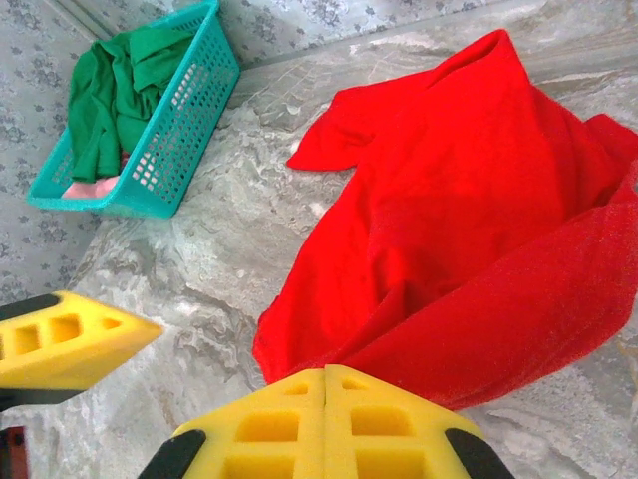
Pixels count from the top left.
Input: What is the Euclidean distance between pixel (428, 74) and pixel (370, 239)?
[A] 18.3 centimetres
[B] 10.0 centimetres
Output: [A] 18.3 centimetres
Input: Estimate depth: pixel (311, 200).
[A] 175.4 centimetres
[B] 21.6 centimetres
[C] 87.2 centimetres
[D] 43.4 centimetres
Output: [D] 43.4 centimetres
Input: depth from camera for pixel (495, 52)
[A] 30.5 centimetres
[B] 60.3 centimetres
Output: [A] 30.5 centimetres
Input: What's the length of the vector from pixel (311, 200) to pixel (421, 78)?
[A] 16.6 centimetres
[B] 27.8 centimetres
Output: [A] 16.6 centimetres
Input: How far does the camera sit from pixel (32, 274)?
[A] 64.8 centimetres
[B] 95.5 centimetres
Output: [A] 64.8 centimetres
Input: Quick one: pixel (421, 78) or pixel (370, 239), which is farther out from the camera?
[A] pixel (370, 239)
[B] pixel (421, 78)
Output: [B] pixel (421, 78)
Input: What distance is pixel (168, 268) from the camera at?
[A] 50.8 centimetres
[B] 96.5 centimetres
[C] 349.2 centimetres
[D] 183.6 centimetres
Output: [A] 50.8 centimetres
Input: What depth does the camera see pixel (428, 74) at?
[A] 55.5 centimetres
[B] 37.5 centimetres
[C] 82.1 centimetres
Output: [B] 37.5 centimetres
